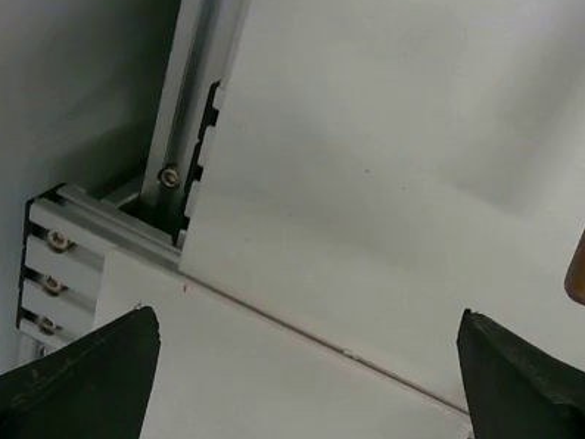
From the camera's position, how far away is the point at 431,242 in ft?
0.764

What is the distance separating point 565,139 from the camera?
7.86 inches

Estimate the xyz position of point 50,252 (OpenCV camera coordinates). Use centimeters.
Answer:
(-12.4, 1.7, 30.6)

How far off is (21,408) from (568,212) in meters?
0.191

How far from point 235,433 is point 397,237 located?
0.497 feet

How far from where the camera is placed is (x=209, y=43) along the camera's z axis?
0.267 meters

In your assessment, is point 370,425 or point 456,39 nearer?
point 456,39

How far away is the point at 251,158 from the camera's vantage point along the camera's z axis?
0.246 m

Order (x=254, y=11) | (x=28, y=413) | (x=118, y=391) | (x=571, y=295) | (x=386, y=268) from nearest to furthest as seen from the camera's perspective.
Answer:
1. (x=28, y=413)
2. (x=118, y=391)
3. (x=571, y=295)
4. (x=254, y=11)
5. (x=386, y=268)

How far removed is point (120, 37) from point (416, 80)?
168 millimetres

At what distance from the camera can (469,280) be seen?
23.4cm

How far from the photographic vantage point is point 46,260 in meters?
0.310

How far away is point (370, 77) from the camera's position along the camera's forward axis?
0.215 meters

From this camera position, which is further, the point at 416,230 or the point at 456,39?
the point at 416,230

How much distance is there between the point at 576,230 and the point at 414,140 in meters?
0.070

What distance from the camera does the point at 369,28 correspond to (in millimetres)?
208

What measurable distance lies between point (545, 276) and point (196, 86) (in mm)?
180

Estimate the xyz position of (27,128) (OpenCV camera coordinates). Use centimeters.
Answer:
(-12.3, -4.2, 27.8)

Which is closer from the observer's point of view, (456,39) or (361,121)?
(456,39)

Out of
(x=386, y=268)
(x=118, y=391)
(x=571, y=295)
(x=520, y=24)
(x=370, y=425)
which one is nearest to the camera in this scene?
(x=118, y=391)

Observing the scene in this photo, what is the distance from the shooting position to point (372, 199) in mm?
234

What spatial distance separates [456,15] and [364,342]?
146mm

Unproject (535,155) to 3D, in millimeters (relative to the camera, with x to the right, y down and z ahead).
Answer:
(88, -23, 205)
